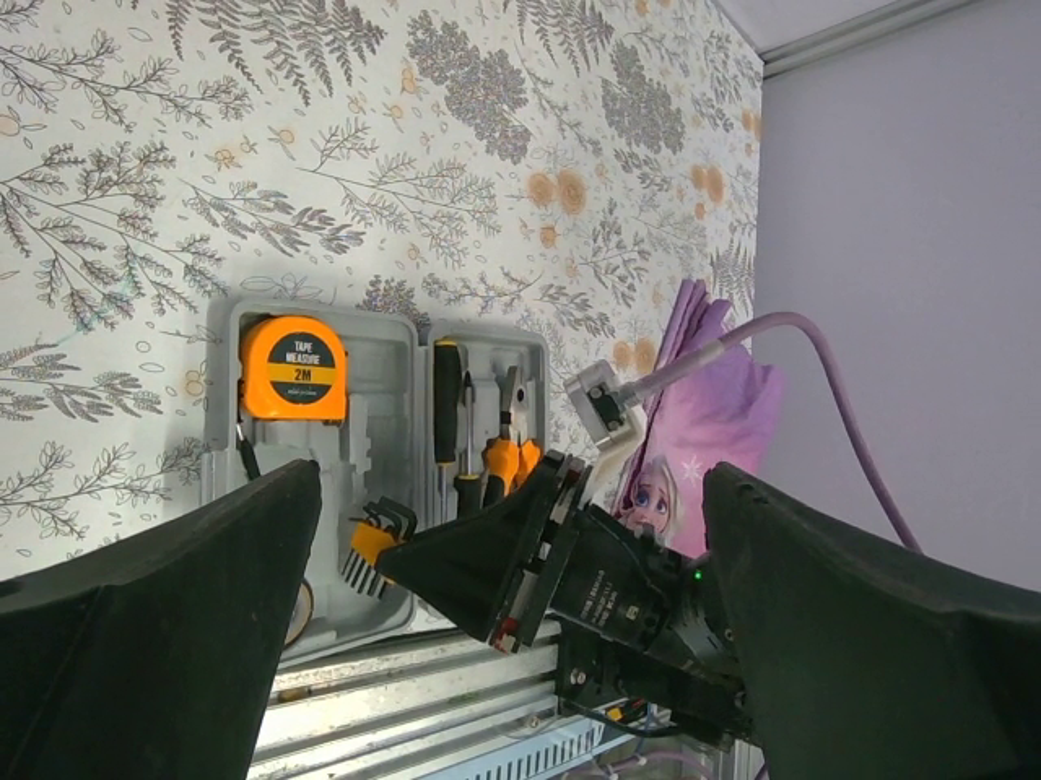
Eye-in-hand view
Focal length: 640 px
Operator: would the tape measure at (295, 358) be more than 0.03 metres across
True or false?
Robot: True
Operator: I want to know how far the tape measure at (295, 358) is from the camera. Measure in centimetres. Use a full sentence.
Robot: Seen from the camera, the tape measure at (295, 358) lies at a depth of 34.6 centimetres.
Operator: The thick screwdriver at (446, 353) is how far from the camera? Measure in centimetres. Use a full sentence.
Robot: Looking through the camera, the thick screwdriver at (446, 353) is about 42.4 centimetres away.
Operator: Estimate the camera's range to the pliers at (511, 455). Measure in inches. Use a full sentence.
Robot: The pliers at (511, 455) appears at a camera distance of 18.3 inches.
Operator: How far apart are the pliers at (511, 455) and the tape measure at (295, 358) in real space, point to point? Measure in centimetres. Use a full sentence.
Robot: The distance separating the pliers at (511, 455) and the tape measure at (295, 358) is roughly 17.8 centimetres.
